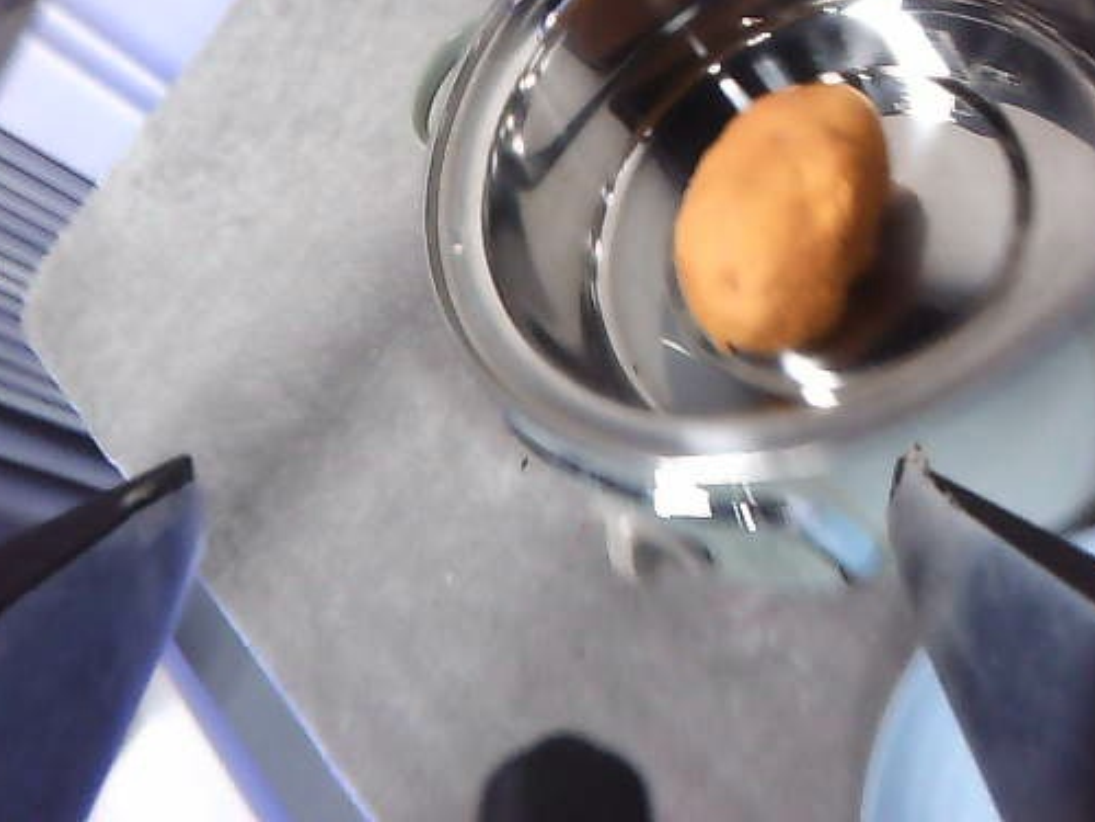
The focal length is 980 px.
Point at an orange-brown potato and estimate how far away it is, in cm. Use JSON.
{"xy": [782, 207], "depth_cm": 30.5}
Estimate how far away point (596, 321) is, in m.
0.371
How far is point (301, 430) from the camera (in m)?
0.531
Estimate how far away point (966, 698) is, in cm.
11.2
